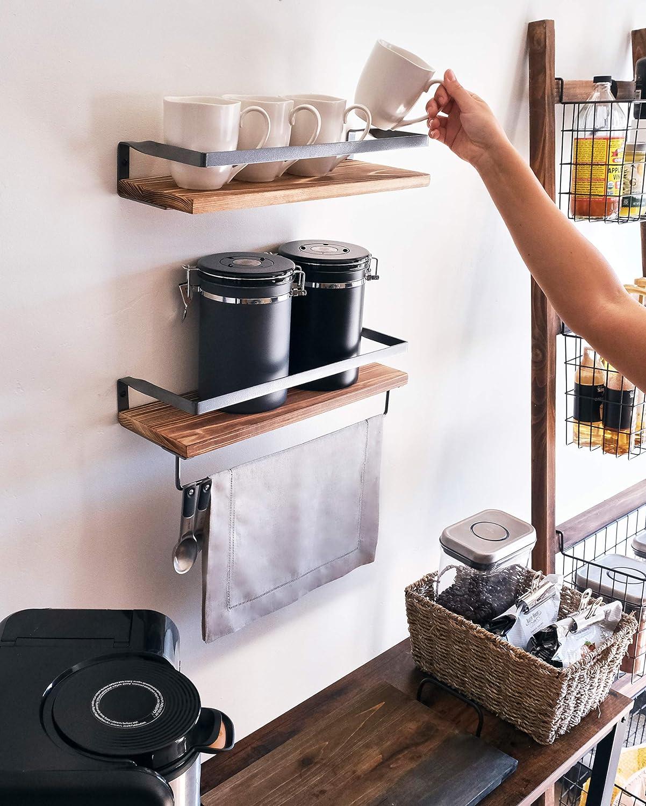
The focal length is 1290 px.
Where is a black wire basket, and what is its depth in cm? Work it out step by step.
Position in the image: (602, 404)
Opposite edges: (565, 326), (627, 457)
Span in the image = √((627 - 565)² + (457 - 326)²) = 145 px
Real span ≈ 21.0 cm
Depth = focal length · real span / span in the image = 1290 · 21.0 / 145 = 186.8 cm
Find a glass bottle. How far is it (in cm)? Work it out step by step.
Position in the image: (597, 155)
Opposite edges: (591, 219), (604, 76)
Span in the image = √((604 - 591)² + (219 - 76)²) = 144 px
Real span ≈ 19.6 cm
Depth = focal length · real span / span in the image = 1290 · 19.6 / 144 = 175.6 cm
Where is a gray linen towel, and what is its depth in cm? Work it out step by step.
Position in the image: (289, 525)
Opposite edges: (202, 636), (381, 415)
Span in the image = √((381 - 202)² + (636 - 415)²) = 284 px
Real span ≈ 33.8 cm
Depth = focal length · real span / span in the image = 1290 · 33.8 / 284 = 153.5 cm
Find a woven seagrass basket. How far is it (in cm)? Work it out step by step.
Position in the image: (510, 664)
Opposite edges: (409, 630), (605, 695)
Span in the image = √((605 - 409)² + (695 - 630)²) = 206 px
Real span ≈ 24.9 cm
Depth = focal length · real span / span in the image = 1290 · 24.9 / 206 = 155.9 cm
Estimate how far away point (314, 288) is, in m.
1.434
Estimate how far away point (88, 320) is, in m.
1.325
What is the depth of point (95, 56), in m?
1.259
